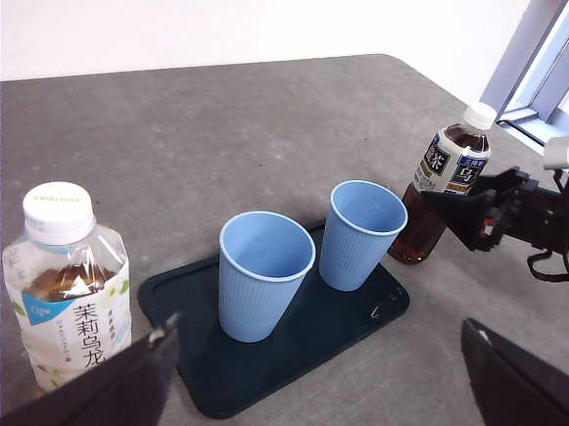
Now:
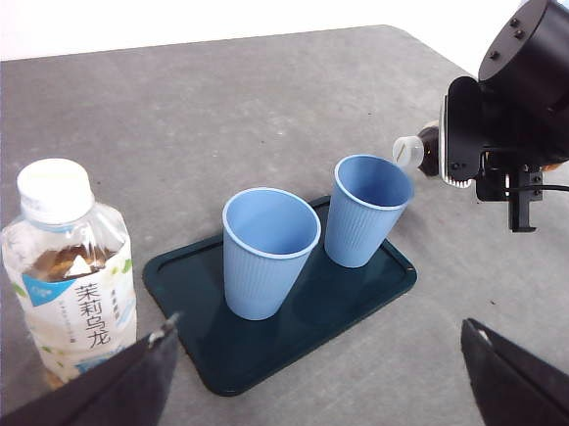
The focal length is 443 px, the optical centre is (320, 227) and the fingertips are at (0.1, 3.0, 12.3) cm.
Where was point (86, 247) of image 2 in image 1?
[86, 268]
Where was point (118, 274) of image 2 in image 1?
[116, 295]
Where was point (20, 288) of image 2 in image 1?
[19, 306]
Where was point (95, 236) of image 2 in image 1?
[95, 257]
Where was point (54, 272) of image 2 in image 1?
[53, 292]
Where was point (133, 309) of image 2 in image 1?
[128, 330]
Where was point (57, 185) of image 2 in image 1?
[61, 208]
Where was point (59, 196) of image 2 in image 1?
[63, 218]
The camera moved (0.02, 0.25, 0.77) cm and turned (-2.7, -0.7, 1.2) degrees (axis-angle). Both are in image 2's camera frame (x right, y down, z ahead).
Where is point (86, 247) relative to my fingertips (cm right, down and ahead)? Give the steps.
In image 1: (86, 268)
Lens distortion: small
Corrected for the turn = (86, 268) rotated by (2.7, 0.7, -1.2) degrees = (94, 252)
Shift in x = 94 − 86 = 8 px, too small to triangulate
Estimated depth ≈ 23.3 cm
Right of the camera = (x − centre x) × depth / focal length = (86 − 320) × 23.3 / 443 = -12.3 cm
Down from the camera = (y − centre y) × depth / focal length = (247 − 227) × 23.3 / 443 = 1.1 cm
Offset = (right, down, depth) − fingertips = (-12.3, 1.1, 23.3) − (0.1, 3.0, 12.3) = (-12.4, -1.9, 11.0) cm
Would closing now pinch that exact spot? no
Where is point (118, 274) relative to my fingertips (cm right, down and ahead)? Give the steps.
In image 1: (116, 295)
Lens distortion: small
Corrected for the turn = (116, 295) rotated by (2.7, 0.7, -1.2) degrees = (125, 278)
Shift in x = 125 − 118 = 7 px, too small to triangulate
Estimated depth ≈ 25.1 cm
Right of the camera ≈ -11.3 cm
Down from the camera ≈ 2.6 cm
Offset = (right, down, depth) − fingertips = (-11.3, 2.6, 25.1) − (0.1, 3.0, 12.3) = (-11.4, -0.4, 12.8) cm
Would closing now pinch that exact spot? no
